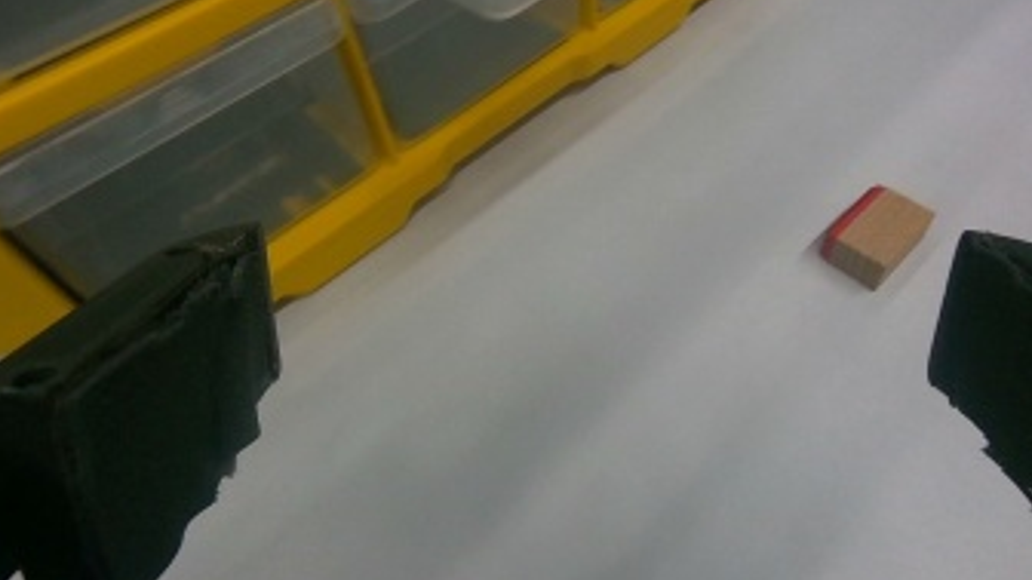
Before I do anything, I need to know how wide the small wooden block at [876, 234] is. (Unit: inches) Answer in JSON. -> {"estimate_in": 1}
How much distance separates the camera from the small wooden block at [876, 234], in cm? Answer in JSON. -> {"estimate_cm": 24}
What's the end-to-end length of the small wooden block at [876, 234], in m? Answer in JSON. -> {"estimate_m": 0.04}
